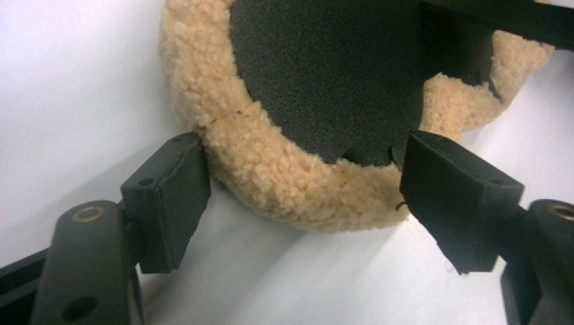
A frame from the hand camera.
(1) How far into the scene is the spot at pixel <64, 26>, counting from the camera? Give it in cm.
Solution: Around 10.2 centimetres.
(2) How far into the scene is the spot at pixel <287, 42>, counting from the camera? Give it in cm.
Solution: Around 10.2 centimetres.
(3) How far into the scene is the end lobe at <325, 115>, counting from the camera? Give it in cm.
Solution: Around 10.2 centimetres.
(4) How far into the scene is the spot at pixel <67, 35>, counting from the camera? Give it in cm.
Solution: Around 10.1 centimetres.
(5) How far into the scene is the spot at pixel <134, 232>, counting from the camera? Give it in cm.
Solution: Around 6.4 centimetres.
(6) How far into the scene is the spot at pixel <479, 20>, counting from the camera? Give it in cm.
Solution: Around 13.4 centimetres.
